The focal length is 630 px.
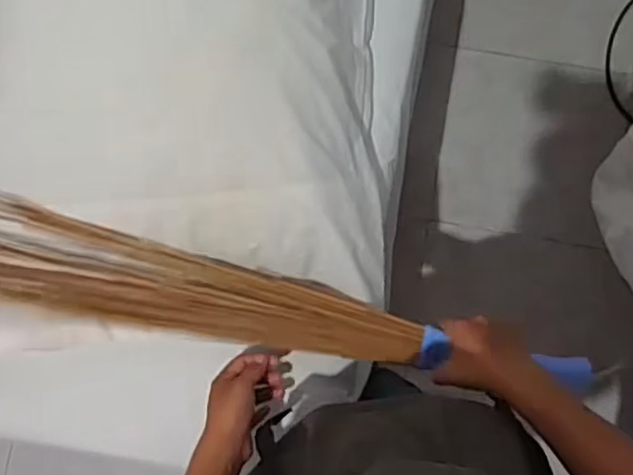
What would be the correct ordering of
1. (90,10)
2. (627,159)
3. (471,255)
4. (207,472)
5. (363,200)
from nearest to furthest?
1. (207,472)
2. (90,10)
3. (363,200)
4. (627,159)
5. (471,255)

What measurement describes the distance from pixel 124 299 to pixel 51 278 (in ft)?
0.261

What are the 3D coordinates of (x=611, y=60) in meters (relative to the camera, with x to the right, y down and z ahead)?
(0.660, -0.395, 1.449)

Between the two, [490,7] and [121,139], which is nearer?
[121,139]

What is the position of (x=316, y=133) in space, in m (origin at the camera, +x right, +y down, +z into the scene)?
(0.000, -0.102, 0.624)

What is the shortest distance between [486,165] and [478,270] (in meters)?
0.232

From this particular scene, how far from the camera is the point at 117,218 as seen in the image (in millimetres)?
638

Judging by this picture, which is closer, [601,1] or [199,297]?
[199,297]

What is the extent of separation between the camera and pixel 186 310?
0.653 m

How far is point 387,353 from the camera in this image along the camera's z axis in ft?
2.174

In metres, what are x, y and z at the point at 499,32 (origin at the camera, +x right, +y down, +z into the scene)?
(0.410, -0.459, 1.439)

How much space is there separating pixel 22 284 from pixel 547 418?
0.523 meters

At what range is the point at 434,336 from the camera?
64.5 cm

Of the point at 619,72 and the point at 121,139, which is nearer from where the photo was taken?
the point at 121,139

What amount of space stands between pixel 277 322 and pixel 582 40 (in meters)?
1.145

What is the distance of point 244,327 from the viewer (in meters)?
0.657

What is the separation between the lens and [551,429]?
1.679ft

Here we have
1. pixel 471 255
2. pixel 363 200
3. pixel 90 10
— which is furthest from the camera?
pixel 471 255

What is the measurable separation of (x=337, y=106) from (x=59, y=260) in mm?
330

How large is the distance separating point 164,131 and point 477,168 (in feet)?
3.083

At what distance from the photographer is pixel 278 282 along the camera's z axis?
0.655m

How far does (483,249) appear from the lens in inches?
54.13

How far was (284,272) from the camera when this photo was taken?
66.3cm
